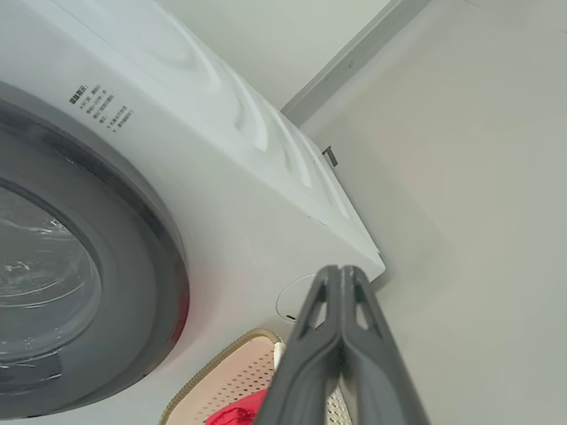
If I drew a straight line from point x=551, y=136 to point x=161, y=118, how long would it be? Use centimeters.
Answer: 52.6 cm
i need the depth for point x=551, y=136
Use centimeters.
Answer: 55.5 cm
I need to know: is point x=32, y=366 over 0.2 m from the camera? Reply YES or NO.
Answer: YES
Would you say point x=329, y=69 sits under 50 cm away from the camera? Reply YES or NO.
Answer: NO
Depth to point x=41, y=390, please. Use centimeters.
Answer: 54.4 cm
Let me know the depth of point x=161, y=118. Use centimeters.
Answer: 38.8 cm
